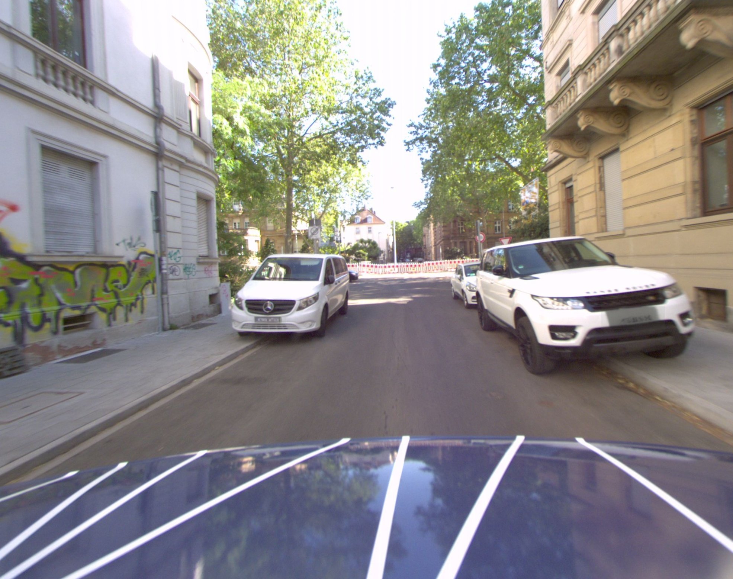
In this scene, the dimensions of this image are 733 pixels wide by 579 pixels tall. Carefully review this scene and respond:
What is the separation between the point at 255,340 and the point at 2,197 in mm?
4520

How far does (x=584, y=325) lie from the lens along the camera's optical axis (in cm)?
362

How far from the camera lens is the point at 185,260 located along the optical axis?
9725 mm

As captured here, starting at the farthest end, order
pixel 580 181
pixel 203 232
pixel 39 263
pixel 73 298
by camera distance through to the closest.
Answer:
1. pixel 203 232
2. pixel 580 181
3. pixel 73 298
4. pixel 39 263

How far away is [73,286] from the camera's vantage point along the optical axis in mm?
6785

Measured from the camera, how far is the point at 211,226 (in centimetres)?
1106

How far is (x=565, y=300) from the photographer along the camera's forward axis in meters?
3.86

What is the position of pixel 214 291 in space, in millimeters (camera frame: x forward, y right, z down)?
(10975, -4511, 34)

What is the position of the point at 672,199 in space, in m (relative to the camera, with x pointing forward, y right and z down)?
(5.77, 5.94, -1.74)

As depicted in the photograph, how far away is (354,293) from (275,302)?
11682 mm

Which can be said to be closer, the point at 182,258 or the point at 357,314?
the point at 182,258

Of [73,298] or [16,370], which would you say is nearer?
[16,370]

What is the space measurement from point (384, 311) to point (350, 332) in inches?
126

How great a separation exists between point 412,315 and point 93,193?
817cm

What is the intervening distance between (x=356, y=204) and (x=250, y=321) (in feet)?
136

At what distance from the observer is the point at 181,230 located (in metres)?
9.58

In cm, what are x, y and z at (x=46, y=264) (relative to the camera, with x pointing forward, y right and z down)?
(615, -510, -43)

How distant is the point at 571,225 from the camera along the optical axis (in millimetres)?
11121

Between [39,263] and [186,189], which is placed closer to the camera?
[39,263]

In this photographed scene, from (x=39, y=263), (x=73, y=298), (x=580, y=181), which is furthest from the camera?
(x=580, y=181)

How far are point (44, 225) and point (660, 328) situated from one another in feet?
30.4

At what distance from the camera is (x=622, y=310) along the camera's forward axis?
3502 mm

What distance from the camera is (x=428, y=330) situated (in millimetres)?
8385
